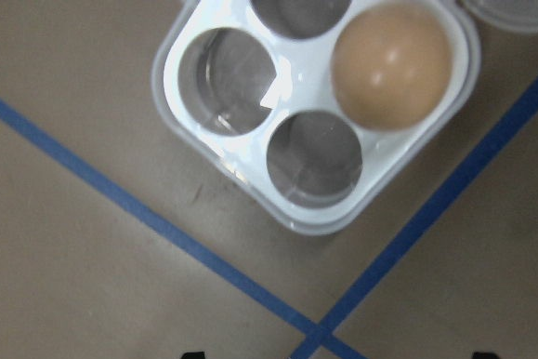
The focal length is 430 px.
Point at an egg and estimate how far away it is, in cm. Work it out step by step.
Position in the image: (390, 65)
Edge pixels: (331, 66), (452, 66)
Size in the image = 452 − 331 = 121 px
True size ≈ 4.1 cm
Depth = focal length × true size ÷ size in the image = 430 × 4.1 ÷ 121 = 14.6 cm
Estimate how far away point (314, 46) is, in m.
0.164
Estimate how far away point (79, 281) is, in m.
0.264
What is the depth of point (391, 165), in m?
0.179
